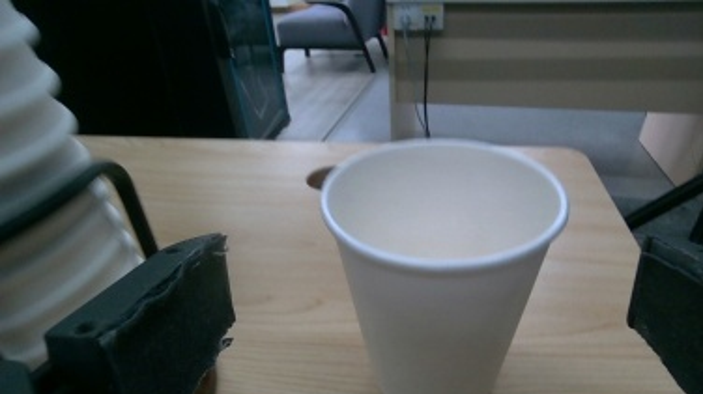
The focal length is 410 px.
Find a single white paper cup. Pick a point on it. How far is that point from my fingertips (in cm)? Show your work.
Where the fingertips would meet: pixel (427, 247), depth ≈ 11.2 cm
Single white paper cup: pixel (445, 281), depth ≈ 11.9 cm
Forward = object depth - fingertip depth = 11.9 - 11.2 = 0.7 cm
Right of the fingertips ≈ 0.6 cm
Down from the fingertips ≈ 1.0 cm
Straight-line distance = sqrt(forward^2 + right^2 + down^2) = sqrt(0.7^2 + 0.6^2 + 1.0^2) = 1.4 cm
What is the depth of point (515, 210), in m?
0.170
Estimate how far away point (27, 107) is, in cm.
11.8
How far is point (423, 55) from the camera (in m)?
1.454
